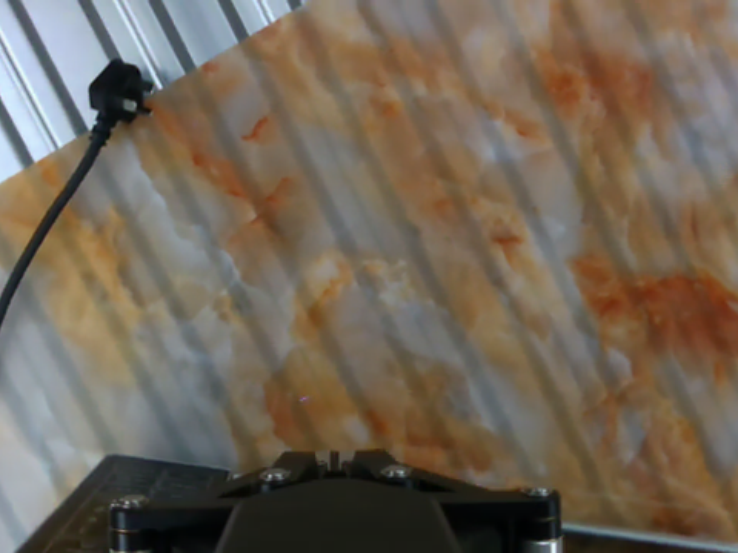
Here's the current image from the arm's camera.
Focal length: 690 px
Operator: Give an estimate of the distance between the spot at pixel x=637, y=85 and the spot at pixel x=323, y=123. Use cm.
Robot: That's roughly 21.2 cm.
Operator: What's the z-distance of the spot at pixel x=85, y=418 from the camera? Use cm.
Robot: I'd estimate 45.3 cm.
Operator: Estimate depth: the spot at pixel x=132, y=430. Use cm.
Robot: I'd estimate 45.7 cm.
